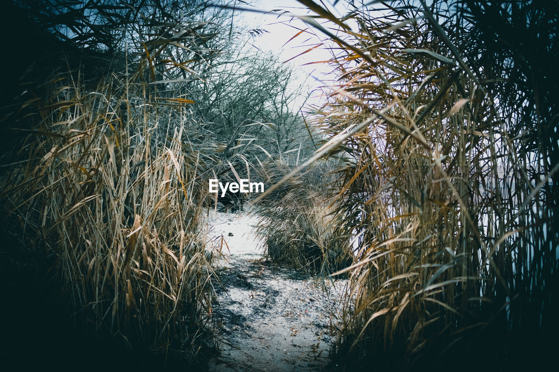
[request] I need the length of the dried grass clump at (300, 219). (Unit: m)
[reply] around 1.25 m
